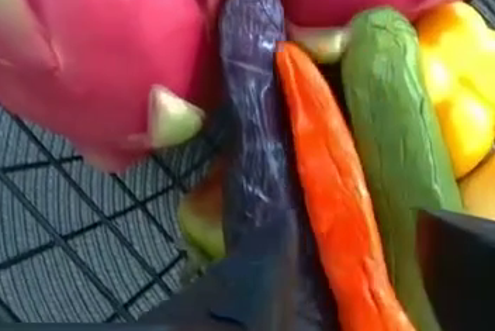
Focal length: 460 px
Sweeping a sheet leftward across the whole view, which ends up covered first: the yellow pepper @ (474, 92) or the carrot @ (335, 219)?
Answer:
the yellow pepper
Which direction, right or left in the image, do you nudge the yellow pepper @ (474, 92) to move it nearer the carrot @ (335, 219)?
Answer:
left
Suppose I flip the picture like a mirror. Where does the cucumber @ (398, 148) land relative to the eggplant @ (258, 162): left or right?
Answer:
left
